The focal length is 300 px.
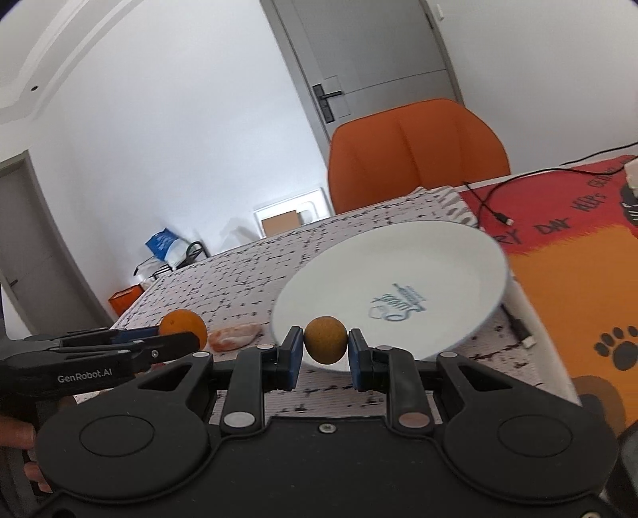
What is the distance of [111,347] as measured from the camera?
135 millimetres

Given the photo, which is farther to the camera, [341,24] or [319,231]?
[341,24]

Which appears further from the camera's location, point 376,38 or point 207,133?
point 207,133

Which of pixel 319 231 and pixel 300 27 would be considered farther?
pixel 300 27

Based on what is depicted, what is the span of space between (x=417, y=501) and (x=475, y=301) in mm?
193

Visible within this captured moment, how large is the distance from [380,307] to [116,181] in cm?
232.0

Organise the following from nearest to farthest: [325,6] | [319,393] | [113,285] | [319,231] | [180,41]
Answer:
[319,393] < [319,231] < [325,6] < [180,41] < [113,285]

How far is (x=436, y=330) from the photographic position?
0.210 metres

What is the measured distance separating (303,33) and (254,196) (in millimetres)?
1034

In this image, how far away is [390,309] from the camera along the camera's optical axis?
0.254 m

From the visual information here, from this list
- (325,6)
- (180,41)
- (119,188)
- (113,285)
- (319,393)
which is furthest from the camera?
(113,285)

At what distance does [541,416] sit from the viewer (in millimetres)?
47

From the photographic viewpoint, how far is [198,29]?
1.258 m

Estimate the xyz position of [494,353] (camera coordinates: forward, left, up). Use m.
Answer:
(0.176, -0.115, -0.062)

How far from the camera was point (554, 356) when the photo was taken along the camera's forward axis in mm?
143

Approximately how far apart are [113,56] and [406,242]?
2.392m

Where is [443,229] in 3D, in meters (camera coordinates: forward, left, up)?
(0.282, -0.116, 0.034)

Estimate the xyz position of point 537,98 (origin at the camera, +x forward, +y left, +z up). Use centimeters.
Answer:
(67.8, -68.3, 53.9)

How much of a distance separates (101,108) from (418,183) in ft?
7.379

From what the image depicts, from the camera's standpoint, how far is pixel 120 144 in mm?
1628

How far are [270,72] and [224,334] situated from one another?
160.9 centimetres

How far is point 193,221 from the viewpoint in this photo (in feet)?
6.199

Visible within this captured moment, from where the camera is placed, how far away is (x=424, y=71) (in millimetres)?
1312
